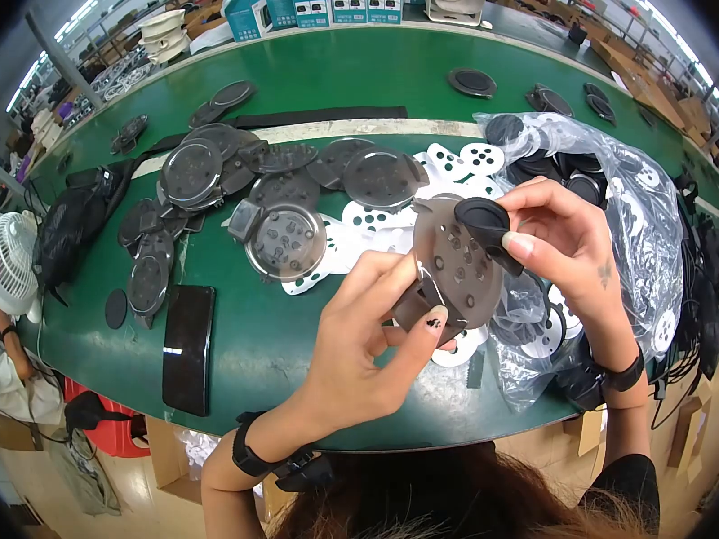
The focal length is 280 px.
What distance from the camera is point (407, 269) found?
0.150 meters

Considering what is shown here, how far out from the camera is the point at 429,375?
259 mm

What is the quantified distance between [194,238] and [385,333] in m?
0.289

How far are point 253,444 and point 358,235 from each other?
234mm

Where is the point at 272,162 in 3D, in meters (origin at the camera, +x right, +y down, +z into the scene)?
(-0.109, -0.136, 0.317)

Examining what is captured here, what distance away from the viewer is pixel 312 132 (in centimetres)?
36.6

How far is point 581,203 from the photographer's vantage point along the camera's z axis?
13.0 centimetres

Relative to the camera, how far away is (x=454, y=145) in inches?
13.57

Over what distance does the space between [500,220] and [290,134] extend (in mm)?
329

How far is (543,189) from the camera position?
143 mm

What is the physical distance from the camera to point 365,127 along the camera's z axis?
0.365 m

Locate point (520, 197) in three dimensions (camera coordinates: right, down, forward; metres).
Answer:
(0.103, -0.046, 0.151)

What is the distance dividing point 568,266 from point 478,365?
6.63 inches

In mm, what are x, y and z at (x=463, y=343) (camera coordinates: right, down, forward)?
(108, 77, 267)

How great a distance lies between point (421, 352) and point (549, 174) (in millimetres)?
345

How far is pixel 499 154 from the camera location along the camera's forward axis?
12.65 inches

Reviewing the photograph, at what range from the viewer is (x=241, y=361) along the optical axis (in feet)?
0.895

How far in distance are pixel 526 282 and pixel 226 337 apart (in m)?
0.306
